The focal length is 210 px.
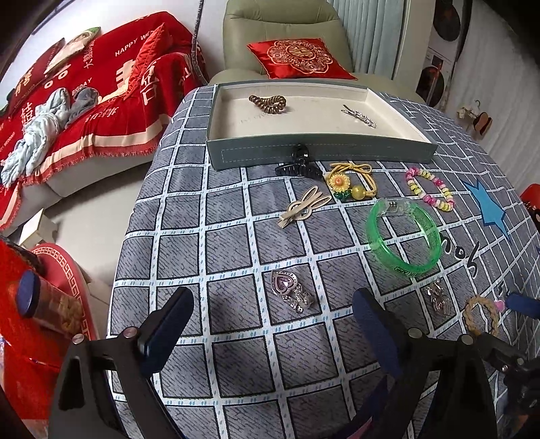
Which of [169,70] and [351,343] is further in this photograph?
[169,70]

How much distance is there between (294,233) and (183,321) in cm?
10.1

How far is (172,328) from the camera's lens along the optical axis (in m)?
0.079

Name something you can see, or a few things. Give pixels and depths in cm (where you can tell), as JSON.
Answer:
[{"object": "bead bracelet", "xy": [429, 189]}, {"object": "green bangle", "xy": [403, 238]}, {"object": "heart-shaped crystal clip", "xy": [288, 288], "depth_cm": 13.5}, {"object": "red cushion", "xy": [297, 59], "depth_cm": 69.0}, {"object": "grey tray", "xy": [321, 149], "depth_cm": 19.6}, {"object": "brown coil hair tie", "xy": [267, 102]}]

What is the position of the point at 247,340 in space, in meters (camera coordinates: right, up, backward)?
(-0.016, -0.068, -0.117)

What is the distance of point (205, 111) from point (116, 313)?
30.6cm

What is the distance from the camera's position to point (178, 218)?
0.166m

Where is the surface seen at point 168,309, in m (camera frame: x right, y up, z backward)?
(-0.047, -0.036, -0.082)

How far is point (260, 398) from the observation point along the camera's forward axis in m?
0.095

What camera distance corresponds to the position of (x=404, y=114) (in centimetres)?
25.1

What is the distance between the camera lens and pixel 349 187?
189 mm

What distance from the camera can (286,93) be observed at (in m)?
0.318

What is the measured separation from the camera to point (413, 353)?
0.167 ft

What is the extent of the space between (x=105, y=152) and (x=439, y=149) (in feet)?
3.832

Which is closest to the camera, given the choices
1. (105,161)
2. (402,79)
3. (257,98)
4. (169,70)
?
(257,98)

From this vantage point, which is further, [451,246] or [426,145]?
[426,145]

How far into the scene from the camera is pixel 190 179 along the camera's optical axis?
0.632 ft

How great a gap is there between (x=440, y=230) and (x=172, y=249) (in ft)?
0.822
